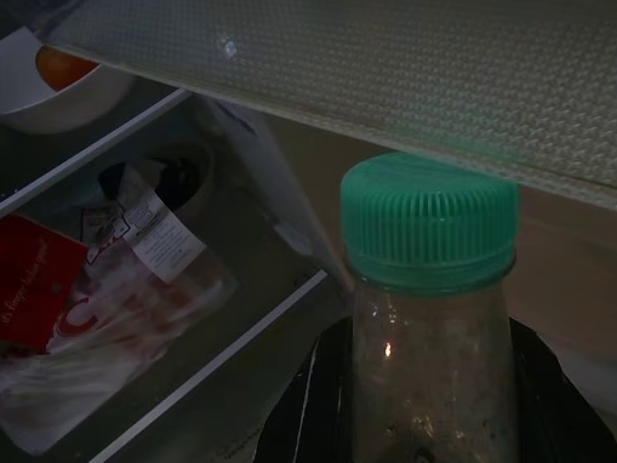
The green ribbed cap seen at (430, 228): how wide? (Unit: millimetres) approx. 28 mm
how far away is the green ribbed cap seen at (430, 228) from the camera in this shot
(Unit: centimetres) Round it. approx. 7 cm
